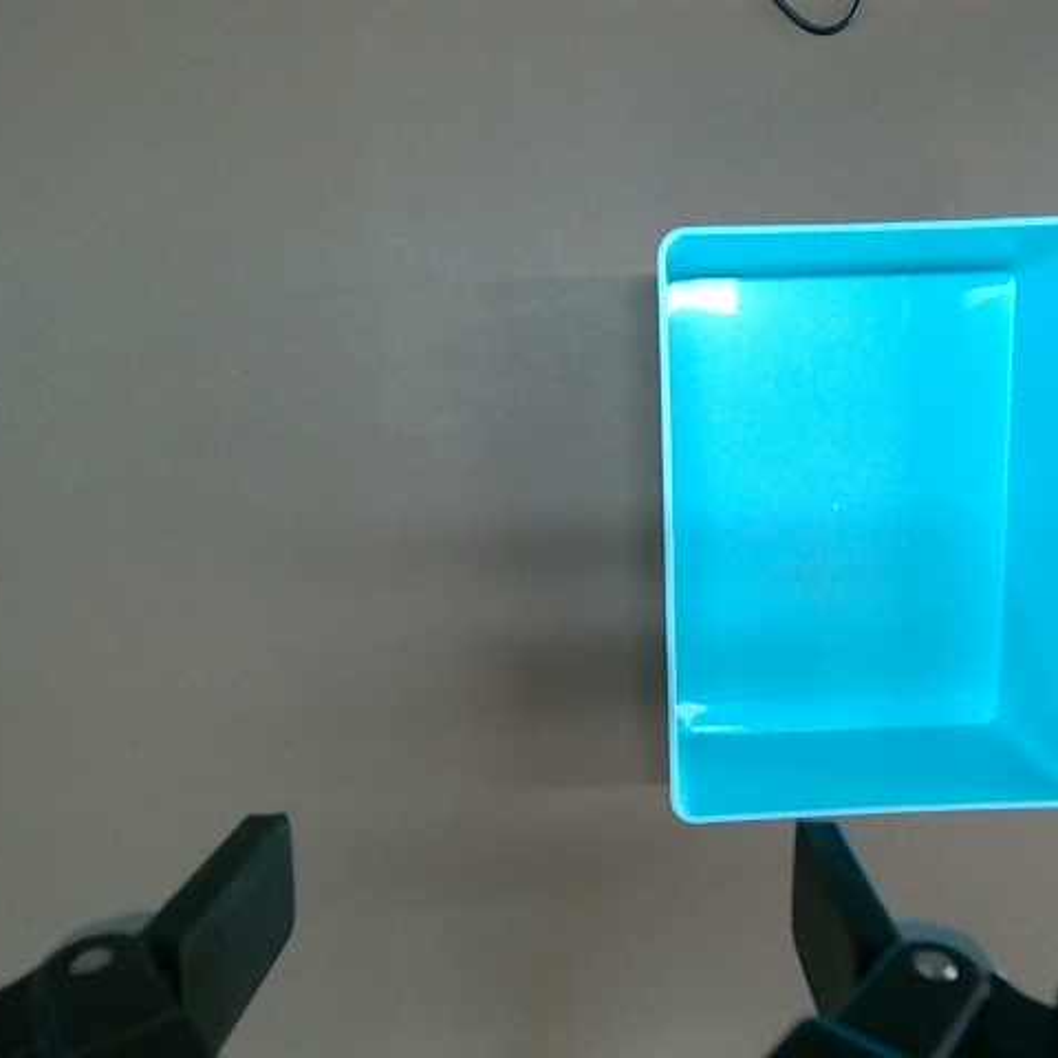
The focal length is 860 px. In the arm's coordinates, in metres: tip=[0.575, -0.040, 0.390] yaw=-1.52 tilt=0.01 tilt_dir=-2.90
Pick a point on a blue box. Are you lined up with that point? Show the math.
Blue box: pixel (889, 519)
Going straight down, the gripper lands at: (583, 549)
Gap right in the image ≈ 0.198 m
Gap up in the image ≈ 0.017 m
Image right, in the arm's axes = (cos(yaw), sin(yaw)) = (cos(-1.52), sin(-1.52)) = (0.051, -0.999)
Image up, in the arm's axes = (-sin(yaw), cos(yaw)) = (0.999, 0.051)
Move = gap right · image right + gap up · image up = 0.198 · (0.051, -0.999) + 0.017 · (0.999, 0.051) = (0.027, -0.197) m
New position = tip + move = (0.575, -0.040) + (0.027, -0.197) = (0.602, -0.237) m
Length of the move = √(0.027² + (-0.197)²) = 0.199 m
Lined up (within 0.02 m)? 0.199 ≥ 0.02, so no
